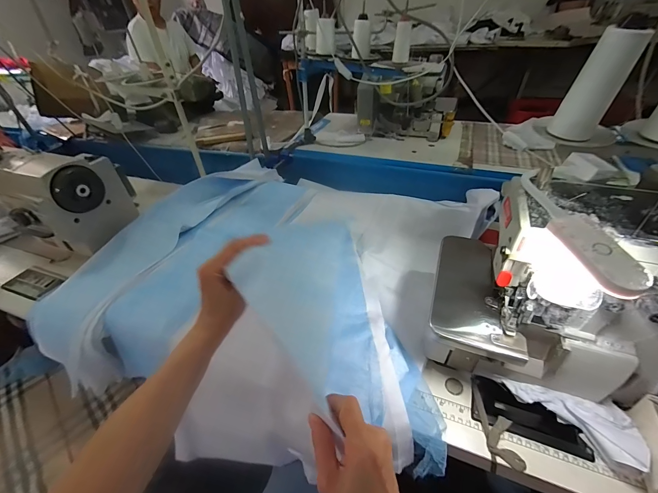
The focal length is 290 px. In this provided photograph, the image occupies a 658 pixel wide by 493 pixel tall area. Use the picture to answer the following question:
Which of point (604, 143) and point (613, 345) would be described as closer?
point (613, 345)

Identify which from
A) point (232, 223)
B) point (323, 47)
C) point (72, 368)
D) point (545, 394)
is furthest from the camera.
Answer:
point (323, 47)

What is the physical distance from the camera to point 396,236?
2.094 ft

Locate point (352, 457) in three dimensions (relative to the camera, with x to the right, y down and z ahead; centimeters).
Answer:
(1.9, 16.6, 22.8)

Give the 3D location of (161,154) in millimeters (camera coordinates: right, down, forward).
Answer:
(-763, -420, 1320)

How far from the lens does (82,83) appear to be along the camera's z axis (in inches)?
49.69

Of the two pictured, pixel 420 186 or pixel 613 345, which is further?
pixel 420 186

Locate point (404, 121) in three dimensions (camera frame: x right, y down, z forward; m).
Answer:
(0.295, -0.485, 1.129)

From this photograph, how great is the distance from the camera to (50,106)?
1184mm

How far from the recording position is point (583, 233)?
245mm

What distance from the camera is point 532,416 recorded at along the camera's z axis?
44.3 centimetres

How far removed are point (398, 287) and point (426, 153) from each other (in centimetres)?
68.0

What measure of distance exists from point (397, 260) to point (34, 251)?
34.00 inches

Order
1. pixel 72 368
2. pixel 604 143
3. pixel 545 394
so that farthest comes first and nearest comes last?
pixel 72 368 > pixel 604 143 > pixel 545 394

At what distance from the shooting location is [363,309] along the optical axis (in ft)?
1.54

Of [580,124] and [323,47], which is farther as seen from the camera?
[323,47]

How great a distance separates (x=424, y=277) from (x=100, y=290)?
25.22 inches

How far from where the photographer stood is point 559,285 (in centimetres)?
28.6

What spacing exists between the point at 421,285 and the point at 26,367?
109.2 cm

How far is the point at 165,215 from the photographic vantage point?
70.8cm

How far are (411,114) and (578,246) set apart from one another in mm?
1013

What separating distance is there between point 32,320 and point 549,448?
88.4 cm

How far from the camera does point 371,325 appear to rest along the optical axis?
438 millimetres
